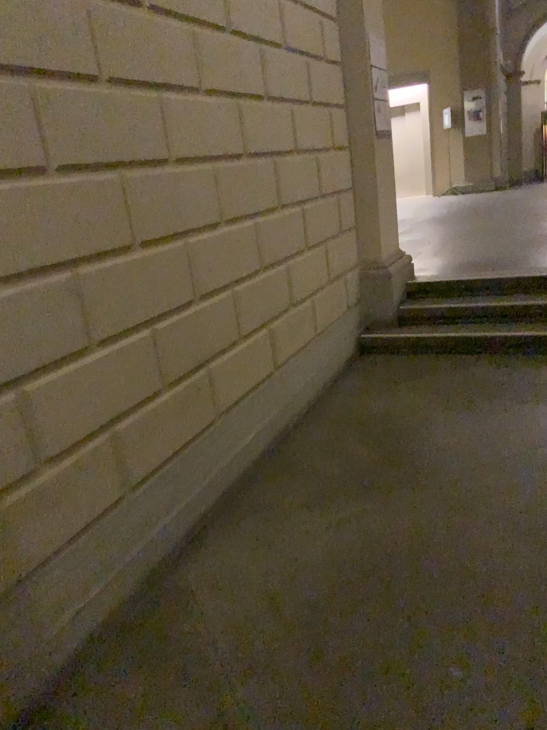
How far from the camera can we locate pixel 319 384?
12.5 ft

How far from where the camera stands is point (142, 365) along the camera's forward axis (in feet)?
7.38

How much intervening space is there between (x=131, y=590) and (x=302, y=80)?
3.03 metres

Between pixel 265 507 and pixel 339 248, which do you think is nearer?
pixel 265 507

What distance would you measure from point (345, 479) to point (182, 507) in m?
0.79

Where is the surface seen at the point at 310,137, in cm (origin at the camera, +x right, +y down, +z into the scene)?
(24, -138, 380)

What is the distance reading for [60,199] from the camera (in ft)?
6.08

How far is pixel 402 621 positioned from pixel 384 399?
6.14ft

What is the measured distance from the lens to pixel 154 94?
2.31 meters

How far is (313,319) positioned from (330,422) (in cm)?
74

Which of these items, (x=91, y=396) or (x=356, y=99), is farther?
(x=356, y=99)

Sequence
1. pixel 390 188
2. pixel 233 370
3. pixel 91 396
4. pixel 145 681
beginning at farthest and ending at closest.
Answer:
pixel 390 188
pixel 233 370
pixel 91 396
pixel 145 681

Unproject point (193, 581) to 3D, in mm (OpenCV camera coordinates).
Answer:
(-285, 815, 2193)

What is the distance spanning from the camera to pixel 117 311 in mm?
2117

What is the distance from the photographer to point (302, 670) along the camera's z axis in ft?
5.72

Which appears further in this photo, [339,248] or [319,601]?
[339,248]

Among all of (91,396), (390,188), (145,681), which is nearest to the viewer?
(145,681)

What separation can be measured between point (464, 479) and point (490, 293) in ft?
7.92

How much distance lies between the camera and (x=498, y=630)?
1.79 metres

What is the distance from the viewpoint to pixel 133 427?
219 cm

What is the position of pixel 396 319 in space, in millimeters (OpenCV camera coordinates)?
(966, -293, 4715)

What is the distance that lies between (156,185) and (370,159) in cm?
270

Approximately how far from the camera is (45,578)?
1800 mm
